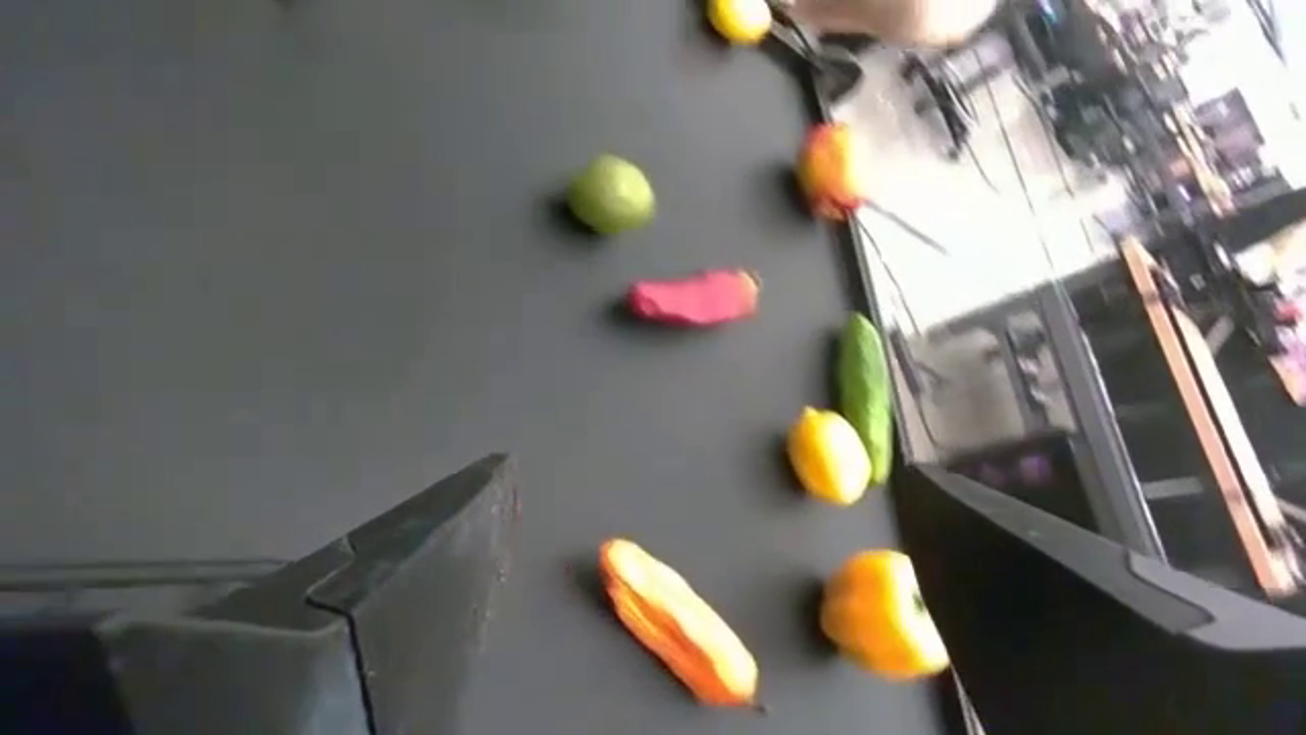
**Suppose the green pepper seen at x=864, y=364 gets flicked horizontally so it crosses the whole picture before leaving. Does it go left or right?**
left

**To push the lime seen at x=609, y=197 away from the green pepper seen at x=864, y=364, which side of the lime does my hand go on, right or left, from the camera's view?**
right

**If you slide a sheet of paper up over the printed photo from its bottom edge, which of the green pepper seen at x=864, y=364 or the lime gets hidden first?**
the green pepper

